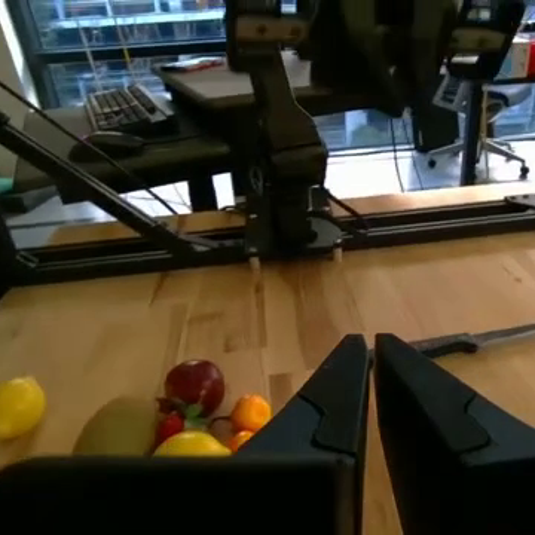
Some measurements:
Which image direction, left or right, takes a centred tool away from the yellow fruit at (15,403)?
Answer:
right
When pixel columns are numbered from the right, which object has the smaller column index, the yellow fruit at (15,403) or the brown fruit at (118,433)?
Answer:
the brown fruit
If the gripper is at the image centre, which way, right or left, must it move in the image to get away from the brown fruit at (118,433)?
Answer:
right
